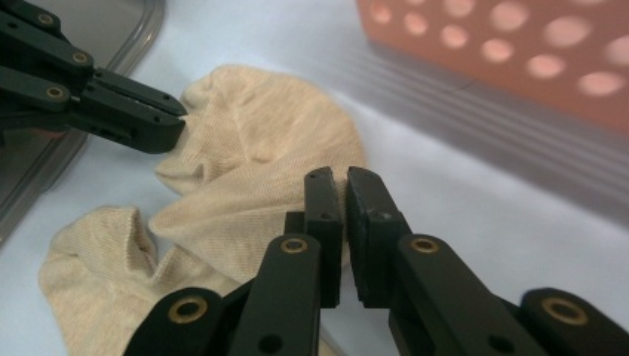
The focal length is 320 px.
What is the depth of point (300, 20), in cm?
16.4
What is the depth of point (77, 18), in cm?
21.6
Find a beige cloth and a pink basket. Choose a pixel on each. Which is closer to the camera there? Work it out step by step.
Beige cloth: pixel (267, 131), depth ≈ 12.9 cm
Pink basket: pixel (542, 48), depth ≈ 9.4 cm
Compare the depths: 9.4 < 12.9
Answer: pink basket
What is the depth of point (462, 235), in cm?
11.3
